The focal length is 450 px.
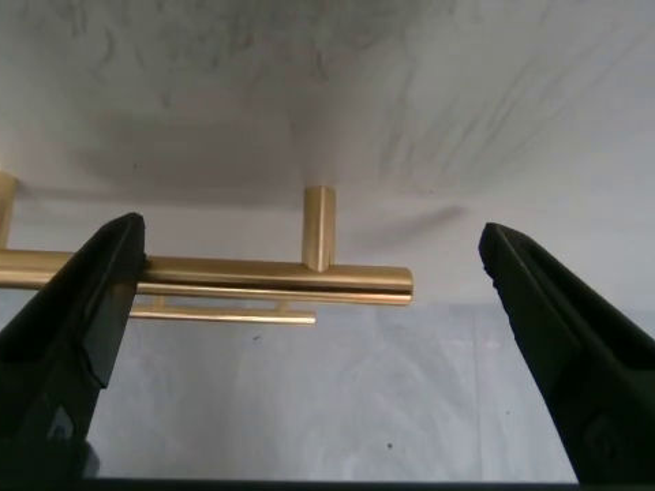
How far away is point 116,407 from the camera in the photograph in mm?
468

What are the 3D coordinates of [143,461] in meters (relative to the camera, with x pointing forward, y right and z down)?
(0.462, -0.198, 0.234)

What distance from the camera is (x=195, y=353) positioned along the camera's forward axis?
490mm

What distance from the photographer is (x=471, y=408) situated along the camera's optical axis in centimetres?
52.4

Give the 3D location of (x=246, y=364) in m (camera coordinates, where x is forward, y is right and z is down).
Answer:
(0.495, -0.092, 0.134)

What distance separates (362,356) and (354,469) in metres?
0.123

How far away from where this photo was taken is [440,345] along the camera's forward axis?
53.1 centimetres

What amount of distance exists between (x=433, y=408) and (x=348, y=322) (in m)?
0.135

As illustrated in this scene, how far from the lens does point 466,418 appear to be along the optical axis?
1.710ft

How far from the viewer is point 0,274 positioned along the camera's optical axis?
4.88 inches

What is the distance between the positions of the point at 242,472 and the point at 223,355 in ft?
0.414

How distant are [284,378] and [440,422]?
182 millimetres

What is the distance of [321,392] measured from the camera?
502mm

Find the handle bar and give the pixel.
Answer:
(197,273)

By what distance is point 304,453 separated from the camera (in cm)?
48.6
